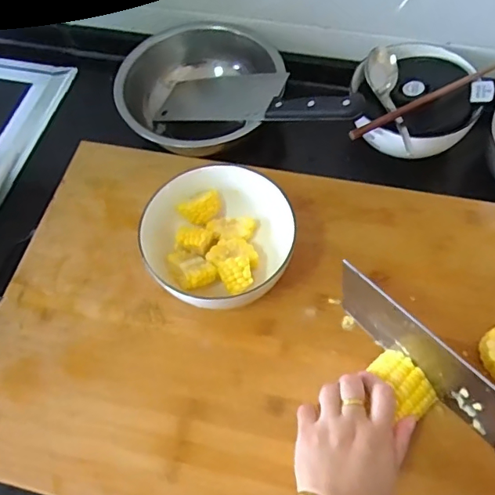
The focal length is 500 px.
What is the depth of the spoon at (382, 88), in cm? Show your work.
Edge pixels: (388, 50), (407, 153)
Real size parallel to the image plane ≈ 11.8 cm
Size in the image = sqrt((407 - 388)^2 + (153 - 50)^2) = 105 px
Depth = focal length * real size / size in the image = 500 * 11.8 / 105 = 56.2 cm
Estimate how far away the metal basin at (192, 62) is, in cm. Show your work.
Edge pixels: (116, 72), (285, 71)
Real size parallel to the image plane ≈ 21.2 cm
Size in the image = sqrt((285 - 116)^2 + (72 - 71)^2) = 169 px
Depth = focal length * real size / size in the image = 500 * 21.2 / 169 = 62.7 cm
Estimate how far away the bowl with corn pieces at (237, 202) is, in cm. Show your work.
Edge pixels: (137, 236), (295, 236)
Real size parallel to the image plane ≈ 16.2 cm
Size in the image = 295 - 137 = 158 px
Depth = focal length * real size / size in the image = 500 * 16.2 / 158 = 51.3 cm
